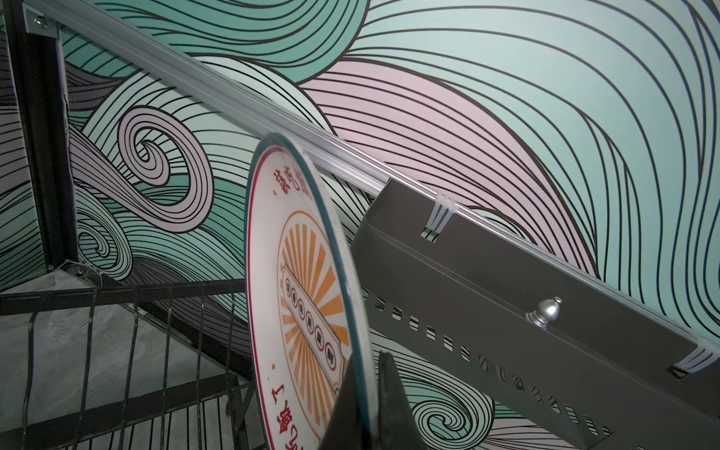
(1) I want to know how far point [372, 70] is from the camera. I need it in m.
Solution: ~0.259 m
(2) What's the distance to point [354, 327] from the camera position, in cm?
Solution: ~6.7 cm
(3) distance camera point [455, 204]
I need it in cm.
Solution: ~24.9 cm
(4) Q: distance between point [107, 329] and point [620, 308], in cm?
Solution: ~66.5 cm
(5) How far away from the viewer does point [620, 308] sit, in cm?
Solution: ~23.8 cm
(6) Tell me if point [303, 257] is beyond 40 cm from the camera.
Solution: nope
